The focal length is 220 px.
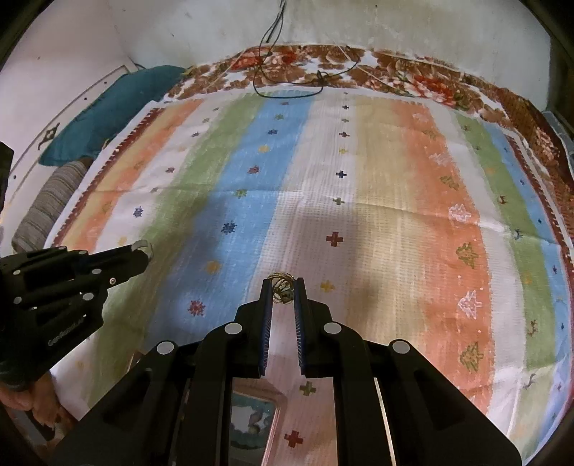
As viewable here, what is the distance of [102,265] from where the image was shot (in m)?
0.10

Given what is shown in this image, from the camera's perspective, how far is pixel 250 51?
65.3cm

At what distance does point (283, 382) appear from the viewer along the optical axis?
0.18 meters

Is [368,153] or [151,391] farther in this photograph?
[368,153]

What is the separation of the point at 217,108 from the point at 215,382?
61.4cm

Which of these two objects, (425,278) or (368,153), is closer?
(425,278)

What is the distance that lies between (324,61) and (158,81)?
65.6 centimetres

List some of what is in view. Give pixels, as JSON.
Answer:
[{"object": "teal cushion", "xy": [107, 107]}, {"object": "striped pillow", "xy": [46, 204]}, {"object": "gold wire ornament", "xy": [281, 284]}]

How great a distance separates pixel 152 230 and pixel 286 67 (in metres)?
0.68

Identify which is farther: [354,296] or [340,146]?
[340,146]

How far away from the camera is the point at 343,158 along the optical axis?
336 mm

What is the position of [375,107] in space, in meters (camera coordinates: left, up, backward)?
(-0.213, 0.303, -0.430)

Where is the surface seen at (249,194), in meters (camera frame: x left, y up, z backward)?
(0.053, 0.058, -0.318)

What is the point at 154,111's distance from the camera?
0.61 meters

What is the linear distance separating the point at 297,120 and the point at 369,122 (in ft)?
0.50

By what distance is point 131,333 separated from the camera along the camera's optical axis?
21.2cm

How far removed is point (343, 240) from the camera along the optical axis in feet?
0.84

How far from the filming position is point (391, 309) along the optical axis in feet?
0.68
